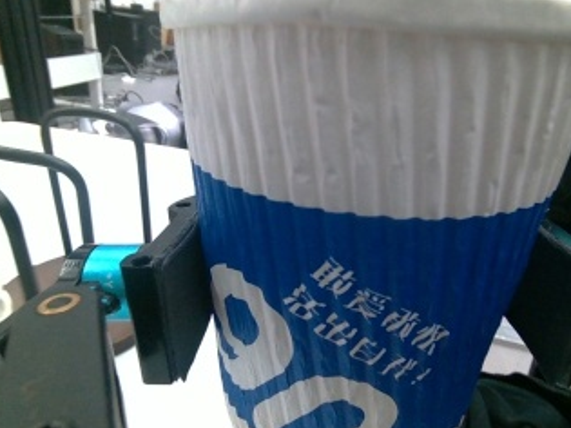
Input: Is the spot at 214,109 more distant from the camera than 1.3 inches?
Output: yes
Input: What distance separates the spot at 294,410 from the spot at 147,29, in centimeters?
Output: 415.8 centimeters
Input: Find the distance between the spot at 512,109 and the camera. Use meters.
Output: 0.050 meters
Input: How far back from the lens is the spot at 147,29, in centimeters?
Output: 366.0 centimeters
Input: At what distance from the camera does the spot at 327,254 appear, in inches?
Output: 2.4 inches
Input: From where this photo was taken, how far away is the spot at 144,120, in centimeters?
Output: 187.0 centimeters
